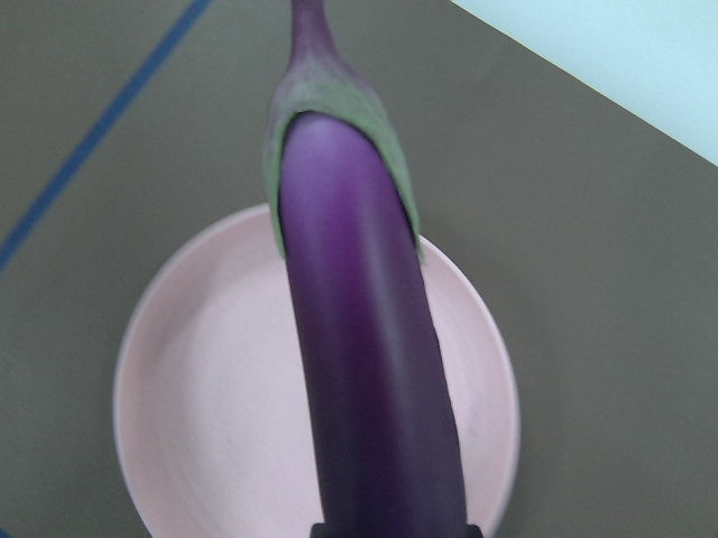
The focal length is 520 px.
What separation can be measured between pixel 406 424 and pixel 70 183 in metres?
0.276

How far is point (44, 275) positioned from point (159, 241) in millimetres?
72

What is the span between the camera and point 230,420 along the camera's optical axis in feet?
0.910

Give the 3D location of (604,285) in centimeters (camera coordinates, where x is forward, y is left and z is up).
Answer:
(28.1, -13.2, -0.8)

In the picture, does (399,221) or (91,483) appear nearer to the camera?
(399,221)

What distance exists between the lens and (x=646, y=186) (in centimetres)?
28.7

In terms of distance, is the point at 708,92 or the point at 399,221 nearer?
the point at 399,221

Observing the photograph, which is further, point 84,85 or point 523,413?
point 84,85

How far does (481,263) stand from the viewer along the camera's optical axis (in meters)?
0.287

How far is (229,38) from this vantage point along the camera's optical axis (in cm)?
31.9

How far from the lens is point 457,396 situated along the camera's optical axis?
27.0 centimetres

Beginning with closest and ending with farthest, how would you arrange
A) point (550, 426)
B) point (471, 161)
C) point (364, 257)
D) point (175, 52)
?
point (364, 257)
point (550, 426)
point (471, 161)
point (175, 52)

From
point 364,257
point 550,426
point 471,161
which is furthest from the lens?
point 471,161

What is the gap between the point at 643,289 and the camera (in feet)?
0.914

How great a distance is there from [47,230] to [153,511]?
0.570ft

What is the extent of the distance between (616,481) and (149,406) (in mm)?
243

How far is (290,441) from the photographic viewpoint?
27.3cm

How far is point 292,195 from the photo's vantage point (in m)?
0.143

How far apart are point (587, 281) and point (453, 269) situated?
0.079m

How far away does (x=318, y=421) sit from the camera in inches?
5.25

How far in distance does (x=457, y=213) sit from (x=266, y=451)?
0.165 meters

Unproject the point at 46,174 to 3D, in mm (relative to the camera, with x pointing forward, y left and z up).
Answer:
(314, 189, 59)

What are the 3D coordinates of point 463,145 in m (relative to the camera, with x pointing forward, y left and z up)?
(0.298, -0.060, 0.072)
